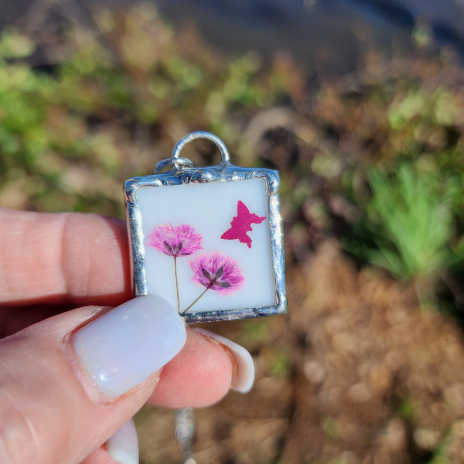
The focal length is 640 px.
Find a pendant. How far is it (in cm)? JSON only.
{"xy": [208, 236], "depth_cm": 11.0}
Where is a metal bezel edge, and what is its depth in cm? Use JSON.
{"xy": [208, 178], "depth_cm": 10.8}
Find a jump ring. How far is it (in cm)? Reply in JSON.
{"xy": [202, 136], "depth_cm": 11.5}
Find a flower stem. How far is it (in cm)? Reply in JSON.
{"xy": [177, 285], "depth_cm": 11.0}
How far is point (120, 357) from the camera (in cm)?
10.0
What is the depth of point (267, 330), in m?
0.16
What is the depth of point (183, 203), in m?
0.11
